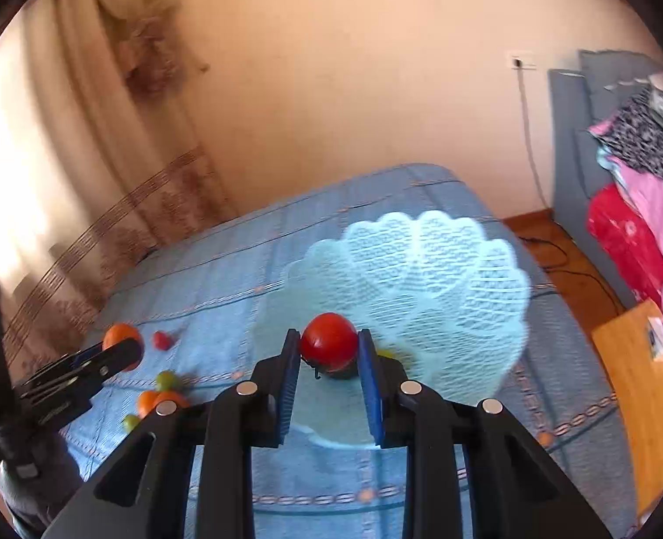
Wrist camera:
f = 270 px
Tell me the distance between the camera and the red tomato near (329, 337). That's 12.2 centimeters.
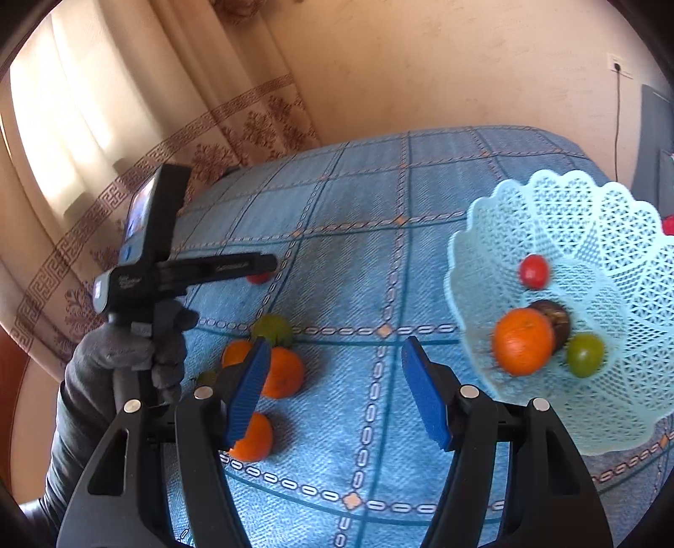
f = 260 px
Tell me the distance between the camera and pixel (351, 292). That's 23.1 centimeters.
